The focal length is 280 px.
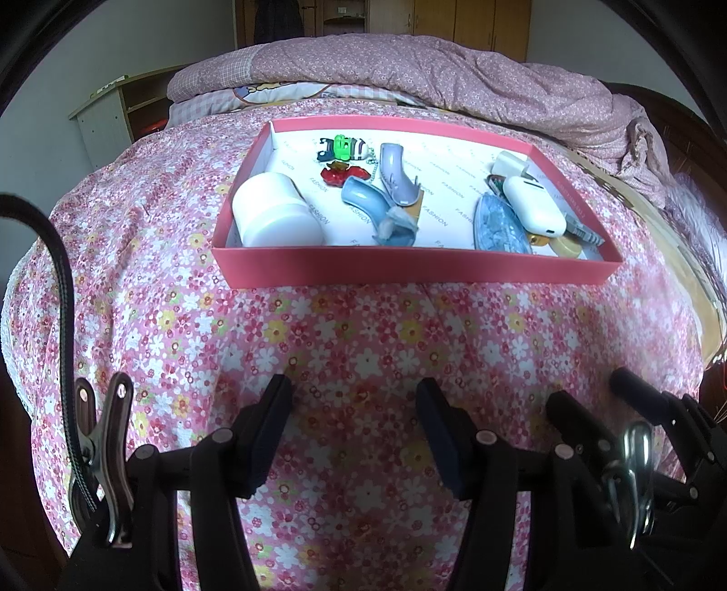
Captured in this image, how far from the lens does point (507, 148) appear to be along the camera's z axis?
22.8cm

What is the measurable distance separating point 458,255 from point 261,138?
18.1 centimetres

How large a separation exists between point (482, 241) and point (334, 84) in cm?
66.3

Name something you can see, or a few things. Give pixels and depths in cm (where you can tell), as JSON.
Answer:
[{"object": "white jar", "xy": [271, 214], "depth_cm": 12.1}, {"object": "white earbud case", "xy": [534, 206], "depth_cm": 15.3}, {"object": "rumpled pink quilt", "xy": [431, 78], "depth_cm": 50.9}, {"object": "pink tray", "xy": [408, 270], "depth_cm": 13.9}, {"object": "wooden nightstand", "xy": [114, 118]}, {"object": "green toy", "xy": [344, 148], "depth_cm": 20.2}]

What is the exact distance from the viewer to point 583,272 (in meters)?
0.14

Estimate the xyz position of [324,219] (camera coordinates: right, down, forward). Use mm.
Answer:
(-18, -59, 173)

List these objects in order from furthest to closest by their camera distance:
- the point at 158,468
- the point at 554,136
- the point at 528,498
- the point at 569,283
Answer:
the point at 554,136
the point at 569,283
the point at 528,498
the point at 158,468

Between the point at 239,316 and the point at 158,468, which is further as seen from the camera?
the point at 239,316

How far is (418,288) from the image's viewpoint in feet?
0.49

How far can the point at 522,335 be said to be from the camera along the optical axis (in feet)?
0.45

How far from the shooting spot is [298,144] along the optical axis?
8.87 inches

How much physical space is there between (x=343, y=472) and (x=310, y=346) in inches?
2.37

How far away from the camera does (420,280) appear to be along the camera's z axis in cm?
14.8

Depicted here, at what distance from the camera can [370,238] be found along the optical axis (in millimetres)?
165

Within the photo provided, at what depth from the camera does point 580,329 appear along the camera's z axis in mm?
140

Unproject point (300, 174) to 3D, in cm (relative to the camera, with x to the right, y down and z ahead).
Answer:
(-4.1, -10.9, 20.1)

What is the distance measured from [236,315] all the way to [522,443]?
162mm

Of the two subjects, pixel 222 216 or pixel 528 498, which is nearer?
pixel 528 498
